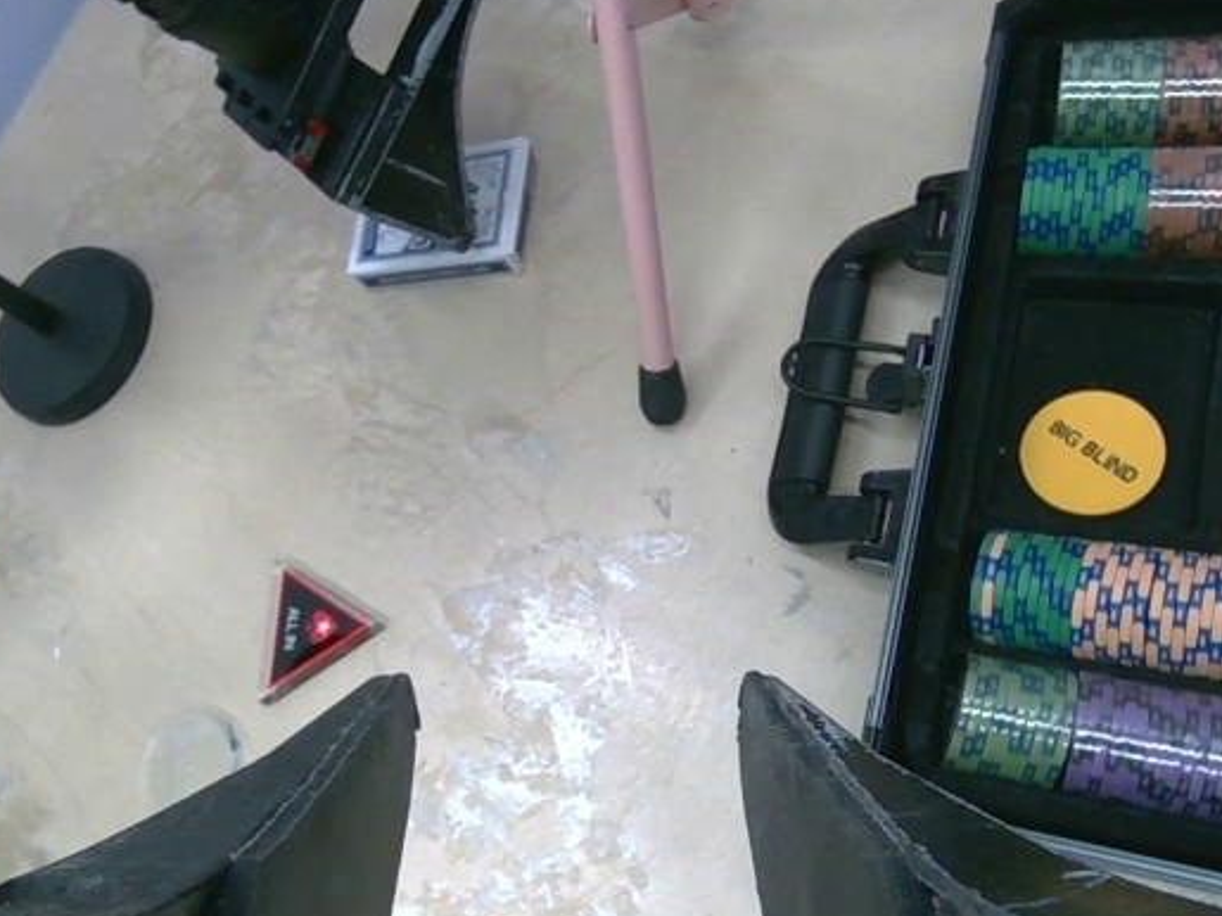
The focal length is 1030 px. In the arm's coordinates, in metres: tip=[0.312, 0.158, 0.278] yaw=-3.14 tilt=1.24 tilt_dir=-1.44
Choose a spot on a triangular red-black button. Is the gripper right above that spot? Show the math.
Triangular red-black button: pixel (326, 622)
Spot straight below the gripper: (830, 899)
Offset right in the picture ≈ -0.216 m
Offset up in the picture ≈ 0.128 m
Picture right, in the arm's axes = (cos(yaw), sin(yaw)) = (cos(-3.14), sin(-3.14)) = (-1.000, -0.002)
Picture up, in the arm's axes = (-sin(yaw), cos(yaw)) = (0.002, -1.000)
Move = offset right × picture right + offset up × picture up = -0.216 × (-1.000, -0.002) + 0.128 × (0.002, -1.000) = (0.216, -0.128) m
Goal = tip + move = (0.312, 0.158) + (0.216, -0.128) = (0.528, 0.030) m
Distance to move = √(0.216² + (-0.128)²) = 0.251 m
Lined up (within 0.02 m)? 0.251 ≥ 0.02, so no
